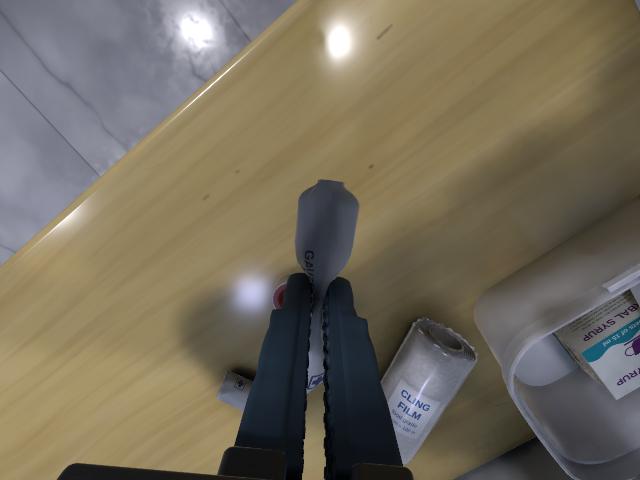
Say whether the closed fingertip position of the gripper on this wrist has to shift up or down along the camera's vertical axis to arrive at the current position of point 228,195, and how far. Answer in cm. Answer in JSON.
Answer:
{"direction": "up", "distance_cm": 6.0}

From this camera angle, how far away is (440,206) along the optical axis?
0.912 feet

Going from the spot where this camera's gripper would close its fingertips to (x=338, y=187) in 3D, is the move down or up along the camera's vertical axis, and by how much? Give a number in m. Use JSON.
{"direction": "up", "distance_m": 0.045}

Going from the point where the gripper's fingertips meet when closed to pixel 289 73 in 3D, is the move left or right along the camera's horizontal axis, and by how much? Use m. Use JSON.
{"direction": "left", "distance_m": 0.021}

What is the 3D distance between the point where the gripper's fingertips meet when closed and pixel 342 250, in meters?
0.03

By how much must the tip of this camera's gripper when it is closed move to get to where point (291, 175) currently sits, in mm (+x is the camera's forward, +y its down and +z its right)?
(105, -75, -21)

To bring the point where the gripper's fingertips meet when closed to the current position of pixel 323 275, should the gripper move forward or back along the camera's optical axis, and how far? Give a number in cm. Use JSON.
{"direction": "back", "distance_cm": 2.5}

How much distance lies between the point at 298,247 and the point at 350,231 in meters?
0.02

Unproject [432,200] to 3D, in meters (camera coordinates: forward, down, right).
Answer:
(0.277, -0.032, 0.090)

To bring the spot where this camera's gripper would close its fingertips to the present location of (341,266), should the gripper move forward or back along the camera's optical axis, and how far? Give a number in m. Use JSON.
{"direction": "back", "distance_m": 0.022}

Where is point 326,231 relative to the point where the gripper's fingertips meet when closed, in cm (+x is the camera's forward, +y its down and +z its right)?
(-2.9, -2.8, 0.3)

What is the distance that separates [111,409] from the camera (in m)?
0.34

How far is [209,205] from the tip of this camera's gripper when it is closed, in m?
0.15

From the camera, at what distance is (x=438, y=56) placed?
0.25m

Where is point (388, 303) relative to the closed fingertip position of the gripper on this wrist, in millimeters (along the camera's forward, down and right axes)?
(137, 31, 61)

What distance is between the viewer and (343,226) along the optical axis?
0.14 metres

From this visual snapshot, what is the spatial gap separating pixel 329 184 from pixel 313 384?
9.2cm

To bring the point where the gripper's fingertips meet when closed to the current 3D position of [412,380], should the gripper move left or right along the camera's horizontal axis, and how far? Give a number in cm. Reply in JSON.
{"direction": "right", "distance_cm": 7.4}

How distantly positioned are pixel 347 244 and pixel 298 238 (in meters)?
0.02

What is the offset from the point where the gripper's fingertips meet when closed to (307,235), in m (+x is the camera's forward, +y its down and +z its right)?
(-0.027, -0.026, -0.004)
